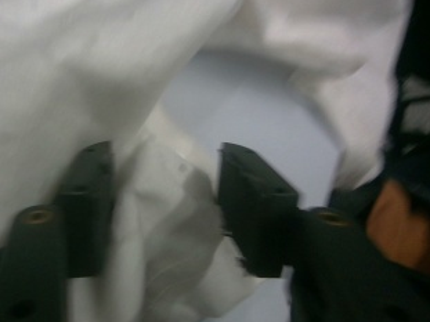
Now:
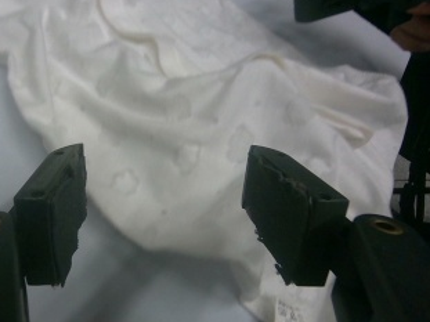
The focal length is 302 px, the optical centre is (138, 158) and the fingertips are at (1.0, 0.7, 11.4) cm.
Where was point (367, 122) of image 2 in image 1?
[359, 26]
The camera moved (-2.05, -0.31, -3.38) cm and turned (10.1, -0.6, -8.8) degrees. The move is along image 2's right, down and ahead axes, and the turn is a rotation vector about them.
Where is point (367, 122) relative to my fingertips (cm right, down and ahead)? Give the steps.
Same point in image 1: (359, 26)
Lens distortion: small
Without the rotation = (359, 26) rotated by (-10.1, 0.6, 8.8) degrees = (366, 118)
Shift in y = 118 - 122 = -4 px, too small to triangulate
Depth ≈ 21.3 cm
Right of the camera ≈ 16.4 cm
Down from the camera ≈ -2.6 cm
From the fingertips = (right, down, depth) - fingertips = (16.4, -2.6, 21.3) - (1.0, 0.7, 11.4) = (15.4, -3.3, 9.9) cm
Between the fingers? no
